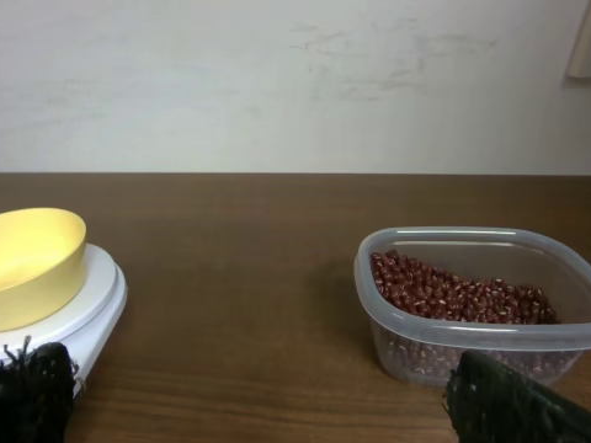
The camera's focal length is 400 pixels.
**How far is the pale-yellow bowl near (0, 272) from where the fingertips are (centimetres)?**
33.8

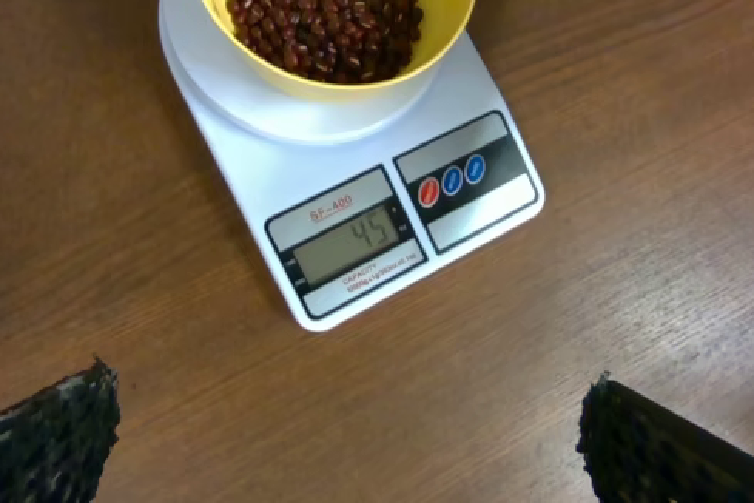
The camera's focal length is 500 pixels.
**How far is the bowl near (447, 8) from where the fingertips are (centimetres)?**
19.2

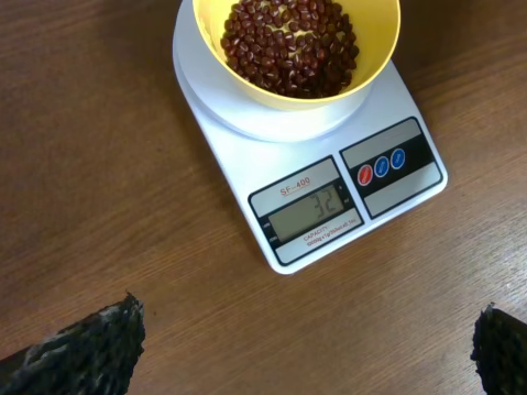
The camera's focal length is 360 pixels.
**How far is the bowl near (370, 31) from where the fingertips are (centimetres)?**
20.7

